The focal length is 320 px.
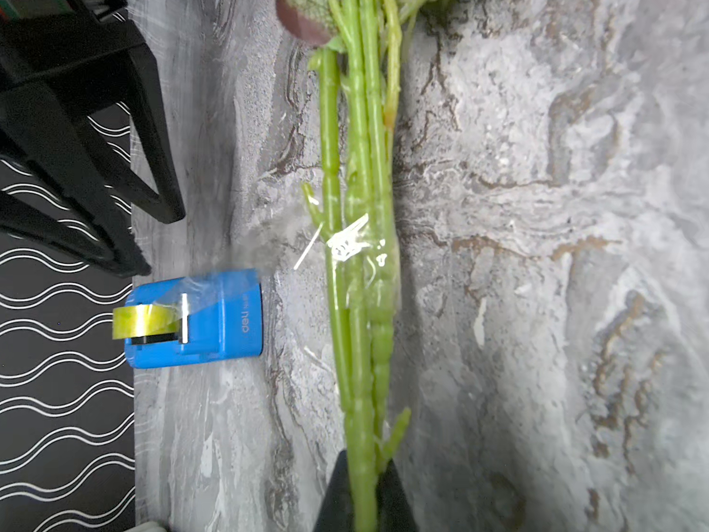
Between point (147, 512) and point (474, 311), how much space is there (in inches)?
18.03

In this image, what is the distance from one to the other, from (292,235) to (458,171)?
0.10 meters

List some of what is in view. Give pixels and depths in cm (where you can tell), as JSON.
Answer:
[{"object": "green stems", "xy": [358, 184]}, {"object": "blue dispenser", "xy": [217, 317], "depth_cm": 18.2}]

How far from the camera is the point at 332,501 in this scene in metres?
0.07

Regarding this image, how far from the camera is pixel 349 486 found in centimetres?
7.2

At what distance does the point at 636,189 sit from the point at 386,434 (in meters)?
0.11

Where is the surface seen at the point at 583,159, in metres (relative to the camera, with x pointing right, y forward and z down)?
(0.061, 0.081, -0.027)

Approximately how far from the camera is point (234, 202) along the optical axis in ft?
0.73

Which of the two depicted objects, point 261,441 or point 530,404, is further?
point 261,441

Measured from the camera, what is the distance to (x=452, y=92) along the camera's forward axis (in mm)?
106

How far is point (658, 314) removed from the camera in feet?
0.23

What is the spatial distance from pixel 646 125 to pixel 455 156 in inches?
1.95

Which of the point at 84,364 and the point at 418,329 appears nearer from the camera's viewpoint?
the point at 418,329

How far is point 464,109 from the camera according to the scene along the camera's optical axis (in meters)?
0.10

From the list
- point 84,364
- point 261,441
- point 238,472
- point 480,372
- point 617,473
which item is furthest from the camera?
point 84,364

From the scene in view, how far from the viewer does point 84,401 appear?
1.347 ft

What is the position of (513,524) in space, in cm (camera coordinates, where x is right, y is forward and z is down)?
(4.9, 9.7, 7.4)

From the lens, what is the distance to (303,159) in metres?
0.17
